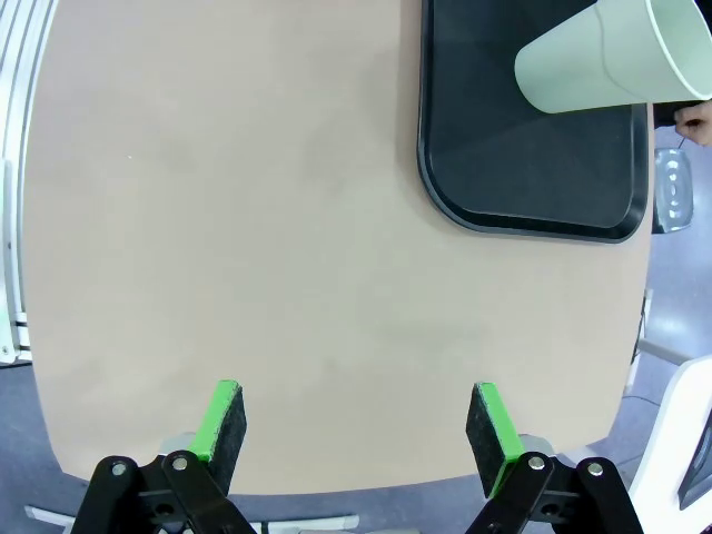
How far away does the spot at pixel (50, 43) sit from the point where this was shot? (Unit: m) Digits only.
Answer: 0.219
Camera distance of the spot at pixel (57, 112)? (Unit: m) Digits only.
Answer: 0.233
Let me know the depth of the spot at pixel (629, 417). (Unit: m) Digits only.
Answer: 1.603
Has the spot at pixel (371, 335) got more than 0.2 m of space between it and the camera? (yes/no)
Answer: yes
Measure the spot at pixel (599, 299) to the spot at pixel (152, 79), straight line. (Unit: m) Digits only.
Answer: 0.450
how far is it the spot at pixel (50, 43) to the spot at pixel (57, 112)
(Unit: m) Digits only.
Answer: 0.068
Compute the norm of the vector from the spot at pixel (655, 350) to the spot at pixel (629, 417). (Unit: m) Digits only.
Answer: 0.447
Distance from camera: which is greater, the spot at pixel (152, 79) or the spot at pixel (655, 350)?
Answer: spot at pixel (655, 350)
